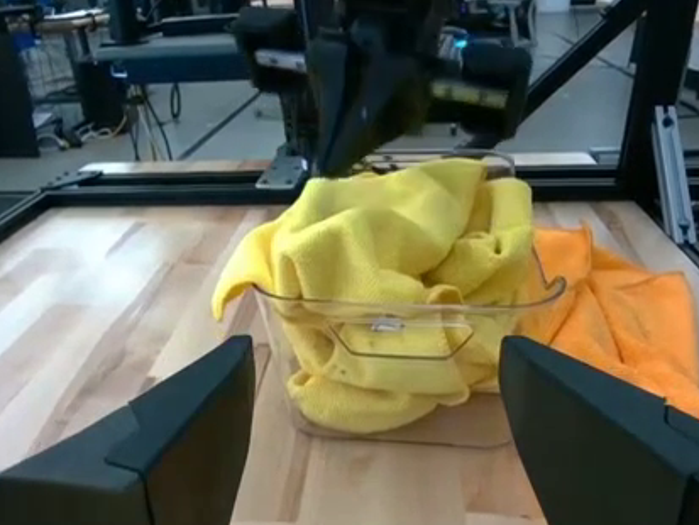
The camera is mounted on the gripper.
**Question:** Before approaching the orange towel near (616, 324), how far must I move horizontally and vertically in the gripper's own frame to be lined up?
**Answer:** 194 mm right, 119 mm down.

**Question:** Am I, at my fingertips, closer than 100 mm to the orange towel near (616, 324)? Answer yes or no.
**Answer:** No.

